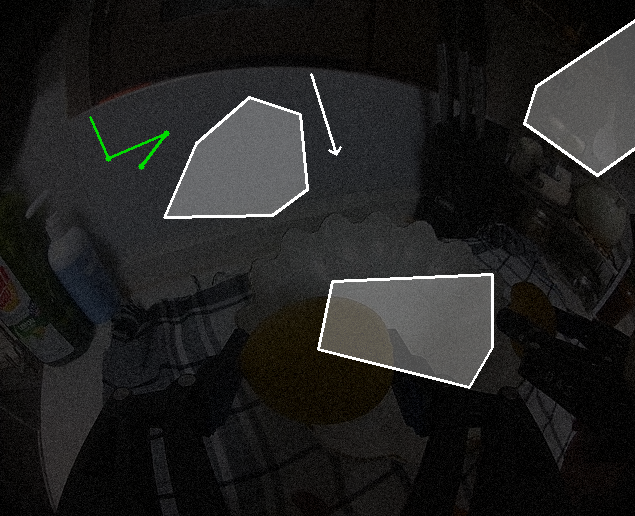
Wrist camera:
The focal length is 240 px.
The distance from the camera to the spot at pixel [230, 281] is 288 mm.
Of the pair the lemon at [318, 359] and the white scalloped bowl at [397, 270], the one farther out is the white scalloped bowl.
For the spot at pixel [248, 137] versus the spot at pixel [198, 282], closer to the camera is the spot at pixel [248, 137].
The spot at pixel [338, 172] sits 336 mm from the camera.
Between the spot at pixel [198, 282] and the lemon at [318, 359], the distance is 269 mm.
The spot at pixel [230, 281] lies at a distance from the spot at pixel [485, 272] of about 314 mm.
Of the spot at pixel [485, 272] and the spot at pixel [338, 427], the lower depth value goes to the spot at pixel [338, 427].
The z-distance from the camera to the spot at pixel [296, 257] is 267 mm.
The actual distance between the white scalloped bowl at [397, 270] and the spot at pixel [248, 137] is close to 245 mm.
